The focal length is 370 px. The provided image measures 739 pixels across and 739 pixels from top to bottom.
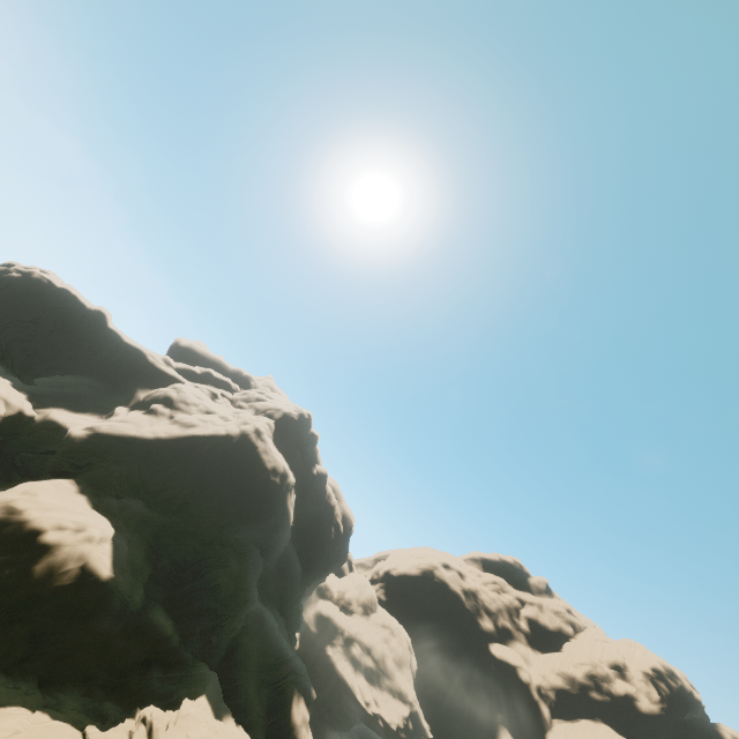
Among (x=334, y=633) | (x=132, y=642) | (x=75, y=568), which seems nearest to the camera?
(x=75, y=568)

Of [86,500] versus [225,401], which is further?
[225,401]

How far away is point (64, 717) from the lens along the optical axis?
1933cm

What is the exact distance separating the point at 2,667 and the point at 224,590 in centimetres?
1612

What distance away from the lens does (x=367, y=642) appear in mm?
75688

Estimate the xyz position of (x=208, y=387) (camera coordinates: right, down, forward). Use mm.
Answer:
(-22968, 2552, 52688)

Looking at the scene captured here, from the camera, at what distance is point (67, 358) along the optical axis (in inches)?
1795

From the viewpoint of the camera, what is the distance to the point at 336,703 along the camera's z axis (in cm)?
6856

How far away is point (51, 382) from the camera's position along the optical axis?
125 ft

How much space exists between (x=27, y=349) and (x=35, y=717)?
3874 centimetres

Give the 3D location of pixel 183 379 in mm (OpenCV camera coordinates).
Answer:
(-25487, 1341, 50500)

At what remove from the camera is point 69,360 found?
45.8 meters

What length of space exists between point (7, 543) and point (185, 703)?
1415 cm

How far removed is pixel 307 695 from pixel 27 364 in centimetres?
4961

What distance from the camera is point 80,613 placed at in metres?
23.6

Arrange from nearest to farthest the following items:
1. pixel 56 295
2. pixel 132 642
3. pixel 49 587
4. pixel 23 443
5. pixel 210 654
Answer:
pixel 49 587
pixel 132 642
pixel 23 443
pixel 210 654
pixel 56 295

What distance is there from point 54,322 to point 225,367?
2587 centimetres

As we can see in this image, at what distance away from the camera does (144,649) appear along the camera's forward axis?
2703 centimetres

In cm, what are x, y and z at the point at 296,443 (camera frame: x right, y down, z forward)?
(-1193, 1212, 6012)

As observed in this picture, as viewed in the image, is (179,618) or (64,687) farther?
(179,618)

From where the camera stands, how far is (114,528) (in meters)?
28.8

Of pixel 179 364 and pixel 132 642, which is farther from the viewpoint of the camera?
pixel 179 364

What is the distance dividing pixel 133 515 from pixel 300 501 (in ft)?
96.8
